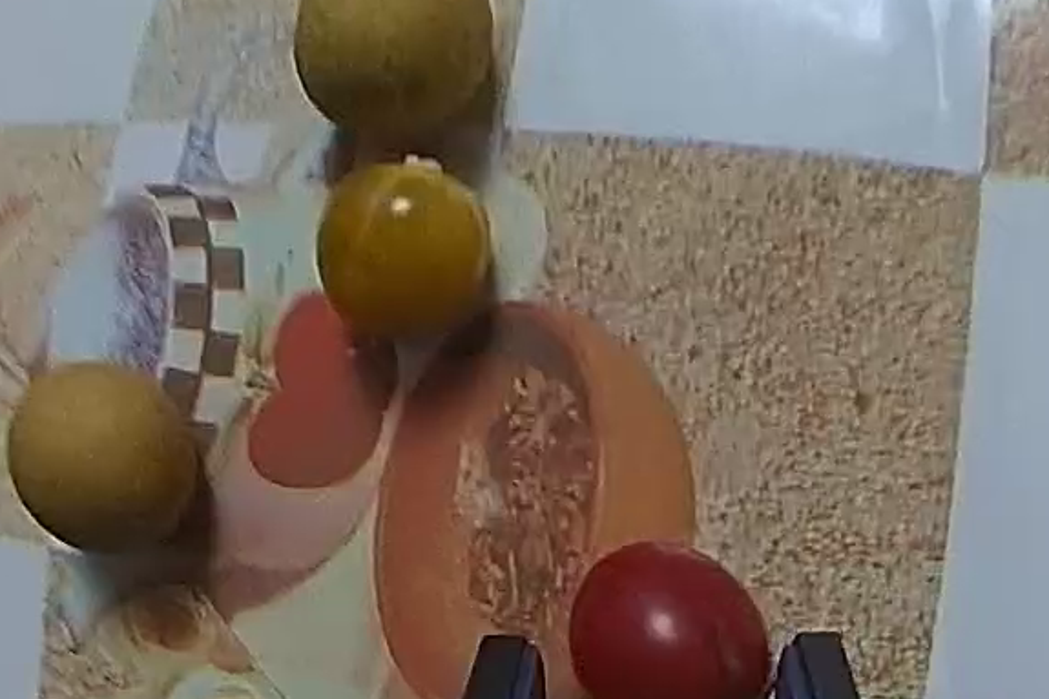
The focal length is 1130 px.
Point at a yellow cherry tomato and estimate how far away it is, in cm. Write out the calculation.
Location: (402, 243)
Edge pixels: (405, 161), (405, 338)
Apparent size = 338 - 161 = 177 px
Real size ≈ 2.1 cm
Distance = focal length · real size / apparent size = 1130 · 2.1 / 177 = 13.4 cm
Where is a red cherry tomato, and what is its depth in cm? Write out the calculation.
Location: (664, 630)
Edge pixels: (571, 660), (765, 630)
Apparent size = √((765 - 571)² + (660 - 630)²) = 196 px
Real size ≈ 2.1 cm
Distance = focal length · real size / apparent size = 1130 · 2.1 / 196 = 12.1 cm
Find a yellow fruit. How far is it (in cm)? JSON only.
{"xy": [108, 457], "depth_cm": 12.7}
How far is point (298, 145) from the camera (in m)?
0.151
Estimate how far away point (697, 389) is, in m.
0.138
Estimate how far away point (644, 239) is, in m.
0.141
